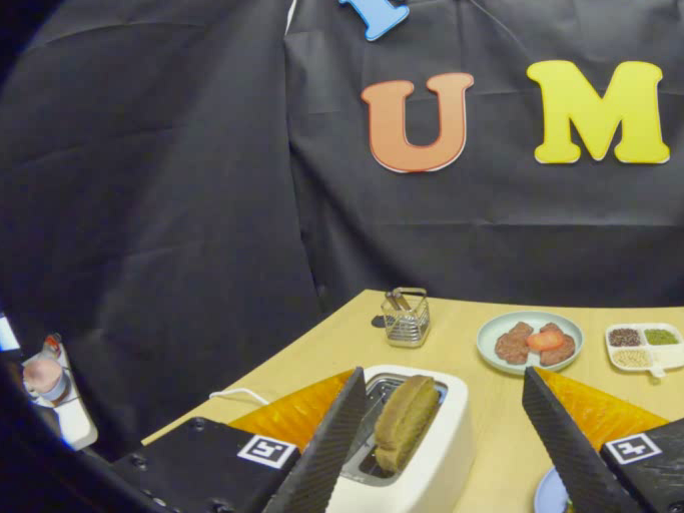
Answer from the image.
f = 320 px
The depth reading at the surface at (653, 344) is 14 inches.
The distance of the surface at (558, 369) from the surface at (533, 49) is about 33 inches.
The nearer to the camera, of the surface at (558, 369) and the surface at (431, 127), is the surface at (558, 369).
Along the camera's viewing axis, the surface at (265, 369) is 23 inches out.
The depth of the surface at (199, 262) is 31 inches.
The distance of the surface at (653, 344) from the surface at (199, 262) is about 41 inches.
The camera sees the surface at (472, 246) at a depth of 31 inches.
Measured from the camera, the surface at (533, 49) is 21 inches away.
